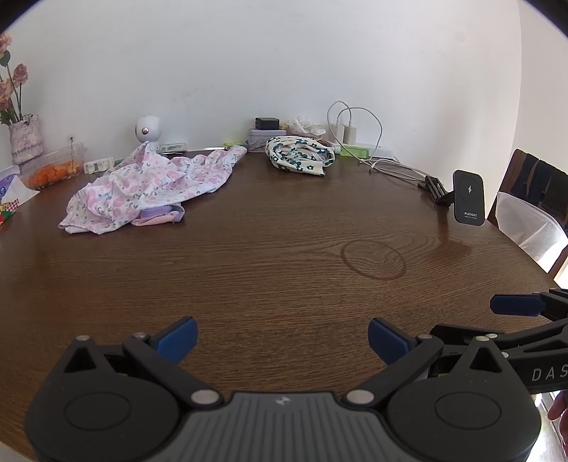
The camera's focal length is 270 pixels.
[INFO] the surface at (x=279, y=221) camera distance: 353 millimetres
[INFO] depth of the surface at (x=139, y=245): 290 millimetres
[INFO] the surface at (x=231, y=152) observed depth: 571 millimetres
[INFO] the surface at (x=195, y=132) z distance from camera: 700 millimetres
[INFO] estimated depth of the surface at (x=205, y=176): 439 millimetres
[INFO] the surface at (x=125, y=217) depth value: 316 millimetres
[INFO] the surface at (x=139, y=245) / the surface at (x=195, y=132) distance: 553 millimetres
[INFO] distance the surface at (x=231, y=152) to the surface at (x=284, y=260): 399 millimetres
